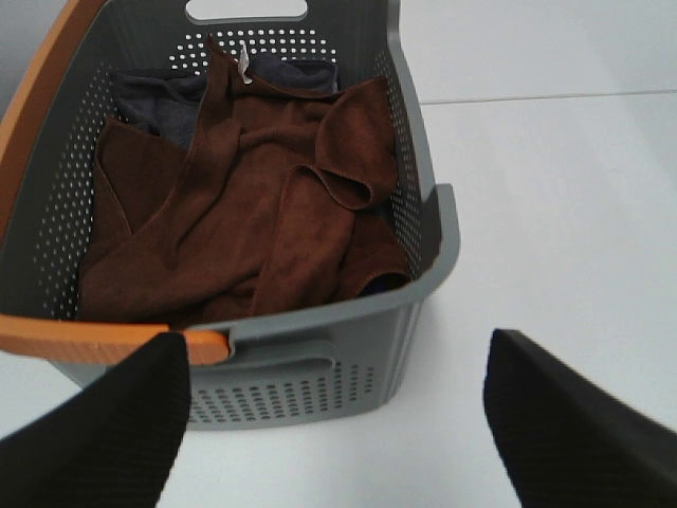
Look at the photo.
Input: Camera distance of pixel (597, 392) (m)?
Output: 0.091
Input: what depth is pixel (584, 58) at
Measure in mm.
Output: 681
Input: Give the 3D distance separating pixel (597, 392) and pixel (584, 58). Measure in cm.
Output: 69.7
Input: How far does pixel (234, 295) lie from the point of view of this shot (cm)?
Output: 35.8
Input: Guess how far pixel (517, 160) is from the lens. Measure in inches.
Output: 22.6
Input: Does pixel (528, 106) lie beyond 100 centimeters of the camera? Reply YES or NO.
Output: NO
